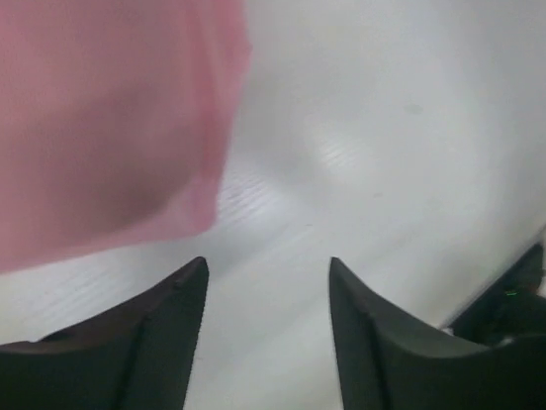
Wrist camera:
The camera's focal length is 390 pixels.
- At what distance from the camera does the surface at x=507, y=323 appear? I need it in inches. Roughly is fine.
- Approximately 17 in.
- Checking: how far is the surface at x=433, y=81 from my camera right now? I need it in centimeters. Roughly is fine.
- About 30 cm.
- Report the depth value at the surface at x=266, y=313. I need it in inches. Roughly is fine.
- 11 in from the camera.
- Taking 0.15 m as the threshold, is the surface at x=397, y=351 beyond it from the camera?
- no
